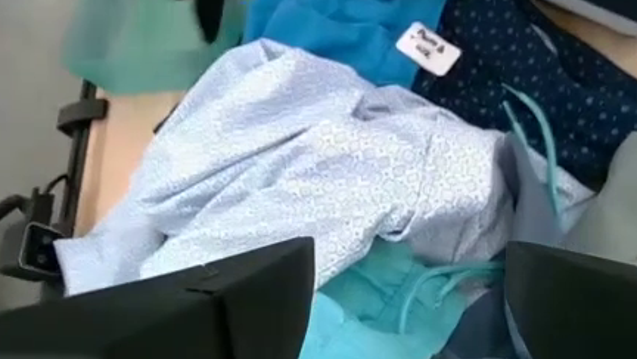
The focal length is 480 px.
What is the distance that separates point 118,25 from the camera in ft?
1.955

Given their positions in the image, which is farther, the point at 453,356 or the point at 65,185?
the point at 65,185

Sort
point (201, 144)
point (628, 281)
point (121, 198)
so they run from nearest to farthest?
point (628, 281) → point (201, 144) → point (121, 198)

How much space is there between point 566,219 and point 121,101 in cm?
47.8

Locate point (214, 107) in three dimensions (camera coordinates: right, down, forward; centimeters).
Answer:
(-7.3, -5.2, 35.1)

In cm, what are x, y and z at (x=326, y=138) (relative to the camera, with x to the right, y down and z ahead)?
(0.6, -2.6, 30.6)

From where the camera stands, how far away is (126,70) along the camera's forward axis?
20.49 inches

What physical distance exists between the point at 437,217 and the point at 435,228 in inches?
0.48

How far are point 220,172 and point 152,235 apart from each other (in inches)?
3.00

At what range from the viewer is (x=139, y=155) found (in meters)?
0.521

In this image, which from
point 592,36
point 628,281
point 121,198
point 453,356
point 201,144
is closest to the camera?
point 628,281

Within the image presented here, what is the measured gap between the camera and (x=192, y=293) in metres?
0.062

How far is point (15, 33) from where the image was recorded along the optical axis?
6.802 ft

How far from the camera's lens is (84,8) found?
0.558 metres

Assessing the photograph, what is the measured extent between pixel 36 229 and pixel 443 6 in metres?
0.428

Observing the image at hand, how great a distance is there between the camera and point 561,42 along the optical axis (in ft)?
1.366

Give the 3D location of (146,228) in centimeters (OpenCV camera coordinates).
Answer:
(-12.6, 3.6, 36.8)

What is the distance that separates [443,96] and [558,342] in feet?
1.135

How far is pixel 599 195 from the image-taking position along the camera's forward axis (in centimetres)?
33.9

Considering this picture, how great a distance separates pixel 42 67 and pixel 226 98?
191.1 cm

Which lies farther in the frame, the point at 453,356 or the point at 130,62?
the point at 130,62

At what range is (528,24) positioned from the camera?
1.335ft

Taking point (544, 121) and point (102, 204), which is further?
point (102, 204)
